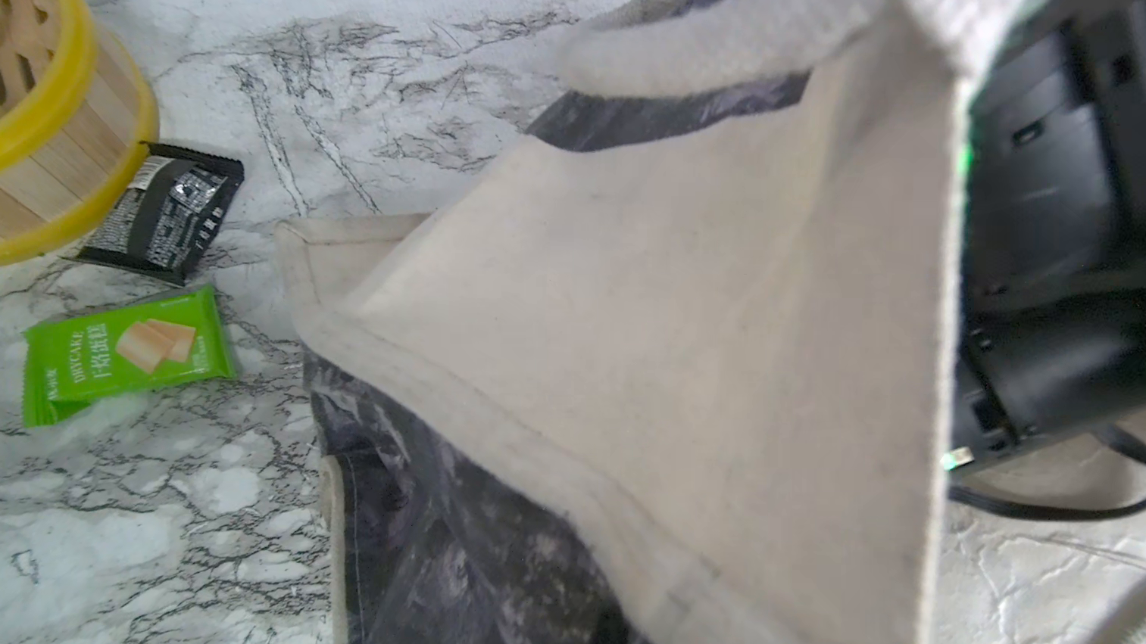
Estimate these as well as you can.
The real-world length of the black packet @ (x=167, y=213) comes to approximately 71 mm.
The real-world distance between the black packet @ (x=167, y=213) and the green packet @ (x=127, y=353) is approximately 71 mm.
